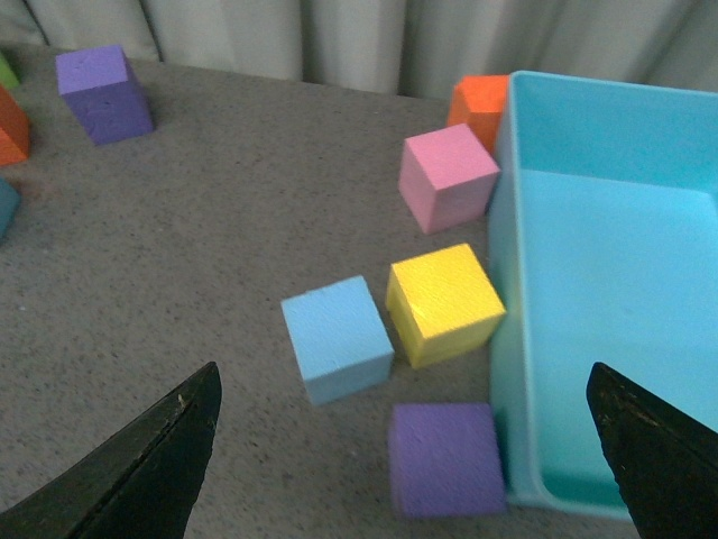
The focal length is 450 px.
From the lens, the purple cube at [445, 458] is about 248 millimeters away.
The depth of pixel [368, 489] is 294 millimeters.
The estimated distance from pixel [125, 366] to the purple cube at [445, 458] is 241 millimeters.
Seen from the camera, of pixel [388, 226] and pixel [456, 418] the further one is pixel [388, 226].
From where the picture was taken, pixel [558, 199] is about 424 millimeters away.
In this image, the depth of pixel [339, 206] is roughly 415 millimeters.
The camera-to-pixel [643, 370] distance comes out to 339 millimeters.
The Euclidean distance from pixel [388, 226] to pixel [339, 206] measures 51 millimeters.
